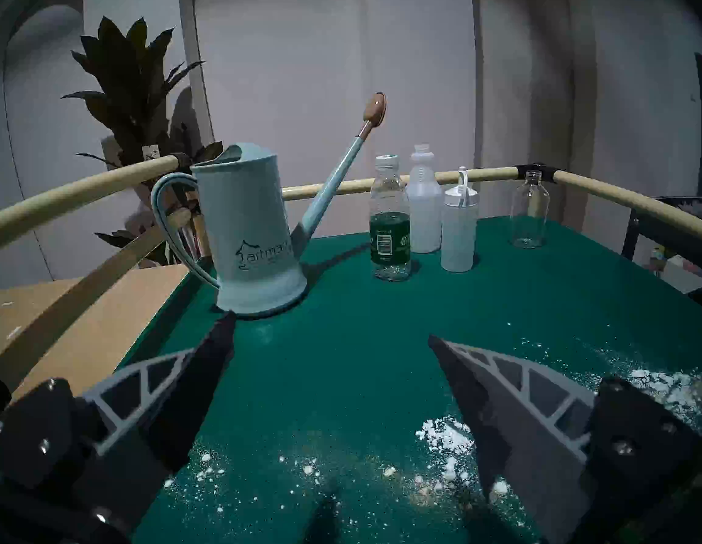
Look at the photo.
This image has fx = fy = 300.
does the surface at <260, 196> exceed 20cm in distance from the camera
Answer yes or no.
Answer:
Yes.
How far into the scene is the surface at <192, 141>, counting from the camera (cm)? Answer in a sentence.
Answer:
The depth is 123cm.
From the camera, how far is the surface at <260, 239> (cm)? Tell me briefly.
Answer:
37cm, roughly.
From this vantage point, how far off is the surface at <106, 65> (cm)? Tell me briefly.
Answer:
Looks like 79cm.
